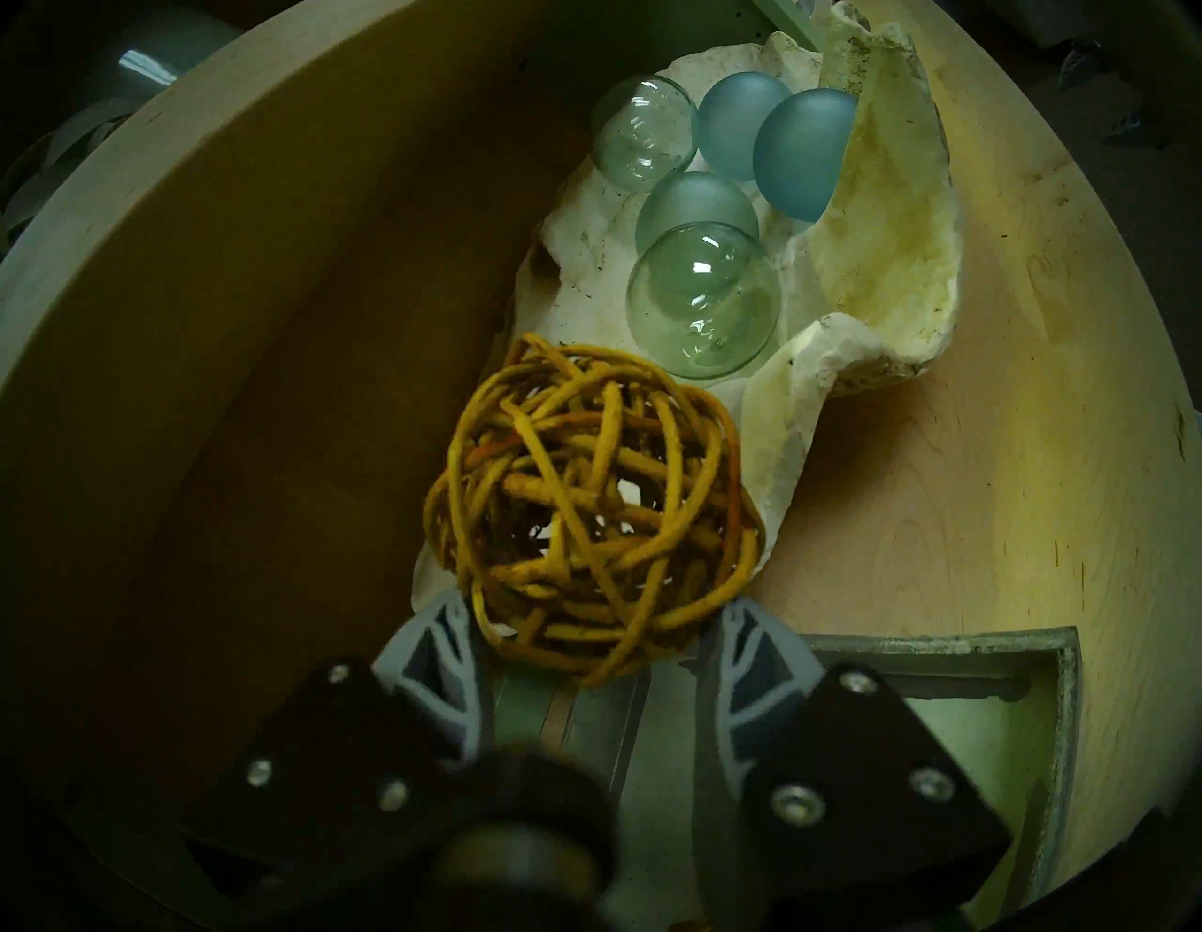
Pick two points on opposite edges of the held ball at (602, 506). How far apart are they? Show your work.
True size ≈ 7.2 cm
Edge pixels: (534, 666), (661, 370)
Size in the image = √((661 - 534)² + (666 - 370)²) = 322 px
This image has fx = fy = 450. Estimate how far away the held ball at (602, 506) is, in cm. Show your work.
Depth = focal length · true size / size in the image = 450 · 7.2 / 322 = 10.1 cm
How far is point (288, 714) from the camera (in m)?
0.065
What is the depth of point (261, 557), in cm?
30.5
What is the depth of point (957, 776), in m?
0.052
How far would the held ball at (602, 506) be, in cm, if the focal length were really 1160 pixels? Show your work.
Depth = focal length · true size / size in the image = 1160 · 7.2 / 322 = 25.9 cm
